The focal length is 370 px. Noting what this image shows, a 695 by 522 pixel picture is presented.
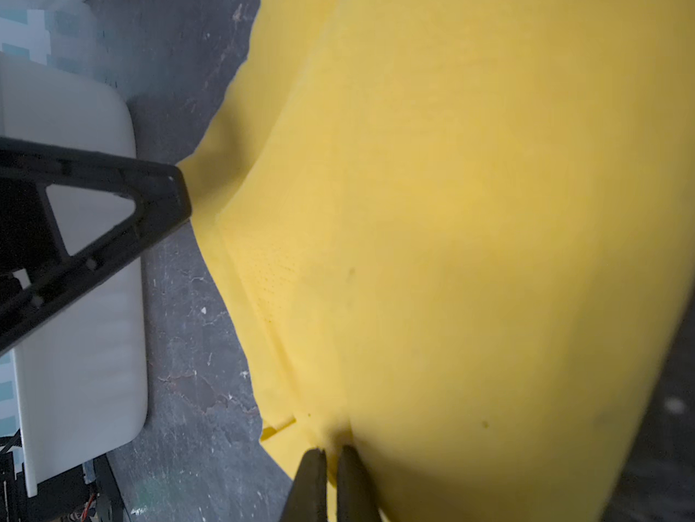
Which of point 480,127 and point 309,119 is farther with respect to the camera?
point 309,119

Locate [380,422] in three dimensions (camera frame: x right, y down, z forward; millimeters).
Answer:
(7, 33, 80)

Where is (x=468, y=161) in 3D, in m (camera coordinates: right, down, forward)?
(0.019, -0.014, 0.058)

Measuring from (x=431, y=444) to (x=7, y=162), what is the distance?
0.124 metres

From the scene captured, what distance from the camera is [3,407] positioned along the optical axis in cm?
57.8

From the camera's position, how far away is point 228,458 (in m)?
0.159

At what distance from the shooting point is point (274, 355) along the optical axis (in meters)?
0.117

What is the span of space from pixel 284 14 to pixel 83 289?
93 millimetres

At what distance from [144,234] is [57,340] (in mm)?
131

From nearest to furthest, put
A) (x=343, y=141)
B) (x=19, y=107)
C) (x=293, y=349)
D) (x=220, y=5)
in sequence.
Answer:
(x=343, y=141), (x=293, y=349), (x=220, y=5), (x=19, y=107)

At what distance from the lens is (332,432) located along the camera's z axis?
9.6 cm

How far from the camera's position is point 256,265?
0.380 feet

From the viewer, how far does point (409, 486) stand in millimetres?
75

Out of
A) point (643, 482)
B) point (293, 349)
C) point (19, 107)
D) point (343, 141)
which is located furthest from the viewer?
point (19, 107)

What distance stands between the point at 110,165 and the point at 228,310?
66 millimetres

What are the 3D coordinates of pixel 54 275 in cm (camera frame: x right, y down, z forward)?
(-8.2, 0.4, 9.9)

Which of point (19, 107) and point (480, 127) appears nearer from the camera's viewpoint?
point (480, 127)

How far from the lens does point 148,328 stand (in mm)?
230

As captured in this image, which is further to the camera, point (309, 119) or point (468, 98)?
point (309, 119)

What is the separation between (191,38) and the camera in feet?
0.516

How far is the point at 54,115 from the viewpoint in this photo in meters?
0.184

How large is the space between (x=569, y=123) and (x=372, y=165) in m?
0.033

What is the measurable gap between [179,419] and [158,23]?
198mm
